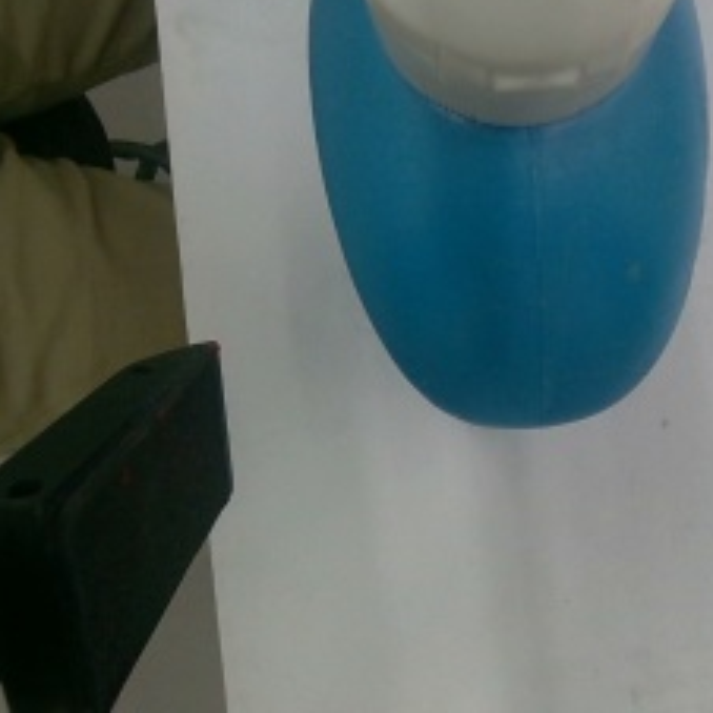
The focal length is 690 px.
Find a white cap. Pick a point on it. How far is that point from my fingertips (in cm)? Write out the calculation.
Where the fingertips would meet: pixel (514, 373), depth ≈ 11.2 cm
White cap: pixel (518, 33), depth ≈ 6.0 cm
Ahead = object depth - fingertip depth = 6.0 - 11.2 = -5.2 cm
Right of the fingertips ≈ -0.4 cm
Down from the fingertips ≈ -3.3 cm
Distance = √(ahead² + right² + down²) = √((-5.2)² + (-0.4)² + (-3.3)²) = 6.2 cm
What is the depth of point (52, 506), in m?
0.060
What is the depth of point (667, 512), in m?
0.238
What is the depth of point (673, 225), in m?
0.085
